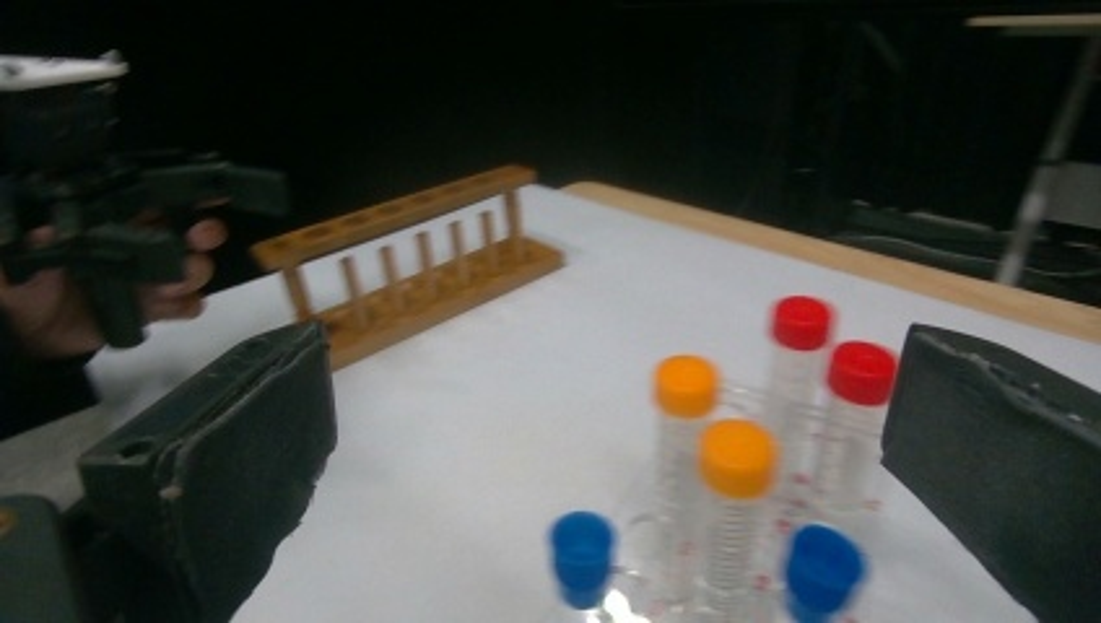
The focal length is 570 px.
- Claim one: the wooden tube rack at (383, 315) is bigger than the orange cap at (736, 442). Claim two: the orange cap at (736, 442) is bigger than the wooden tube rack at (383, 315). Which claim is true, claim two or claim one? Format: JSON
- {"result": "claim one"}
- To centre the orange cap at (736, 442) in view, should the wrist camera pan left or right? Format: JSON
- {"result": "right"}
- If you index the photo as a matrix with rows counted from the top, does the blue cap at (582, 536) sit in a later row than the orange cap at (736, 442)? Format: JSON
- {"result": "yes"}
